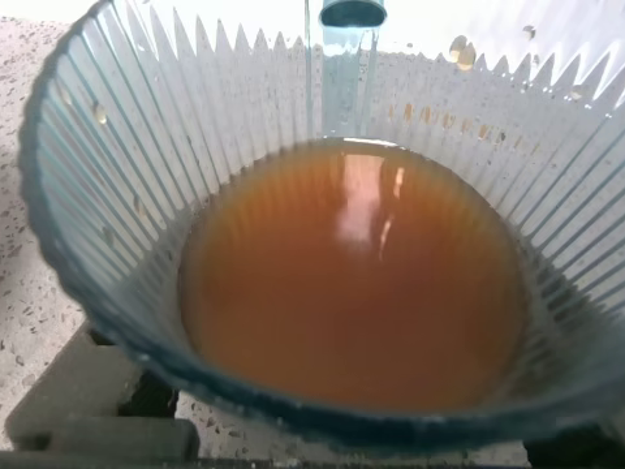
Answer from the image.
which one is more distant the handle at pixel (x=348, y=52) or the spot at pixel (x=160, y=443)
The handle at pixel (x=348, y=52)
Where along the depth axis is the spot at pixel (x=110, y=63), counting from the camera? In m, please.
Approximately 0.091 m
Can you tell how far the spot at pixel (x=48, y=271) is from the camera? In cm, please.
Approximately 15.8 cm
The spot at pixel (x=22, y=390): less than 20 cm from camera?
Yes
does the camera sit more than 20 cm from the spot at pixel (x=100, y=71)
No
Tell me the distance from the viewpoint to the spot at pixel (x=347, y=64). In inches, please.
Approximately 5.1 in
